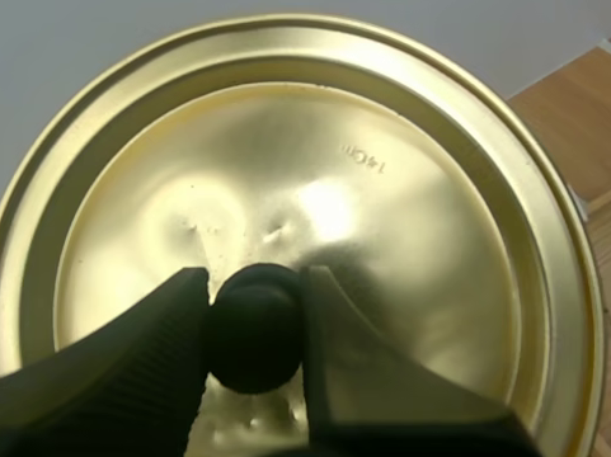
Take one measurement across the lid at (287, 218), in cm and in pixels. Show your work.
True size: about 16.0 cm
Endpoints: (15, 178), (593, 264)
Size in pixels = sqrt((593 - 15)^2 + (264 - 178)^2) = 584 px
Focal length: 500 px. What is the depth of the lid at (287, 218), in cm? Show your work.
Depth = focal length * true size / size in pixels = 500 * 16.0 / 584 = 13.7 cm
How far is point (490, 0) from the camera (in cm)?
42.3
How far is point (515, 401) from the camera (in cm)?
12.6
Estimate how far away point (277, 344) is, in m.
0.111
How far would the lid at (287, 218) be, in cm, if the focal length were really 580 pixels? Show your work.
Depth = focal length * true size / size in pixels = 580 * 16.0 / 584 = 15.9 cm
